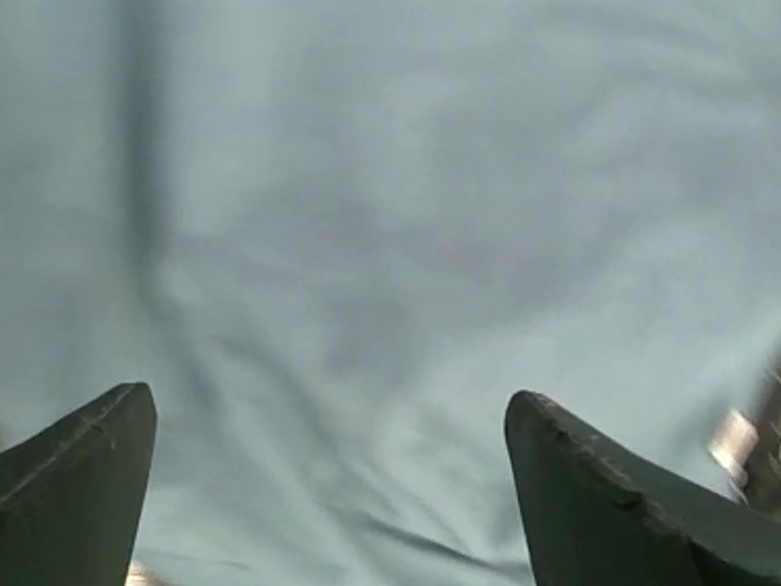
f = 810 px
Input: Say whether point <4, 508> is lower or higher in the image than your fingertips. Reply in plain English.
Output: Point <4, 508> is lower in the image.
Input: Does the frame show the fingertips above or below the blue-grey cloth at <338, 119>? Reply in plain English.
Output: The fingertips appear below the blue-grey cloth at <338, 119> in the frame.
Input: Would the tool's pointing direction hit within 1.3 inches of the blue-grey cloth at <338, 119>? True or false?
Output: False
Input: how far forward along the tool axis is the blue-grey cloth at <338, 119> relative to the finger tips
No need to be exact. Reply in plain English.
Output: Moving straight along its axis, the tool tip reaches the level of the blue-grey cloth at <338, 119> after 15 centimetres.
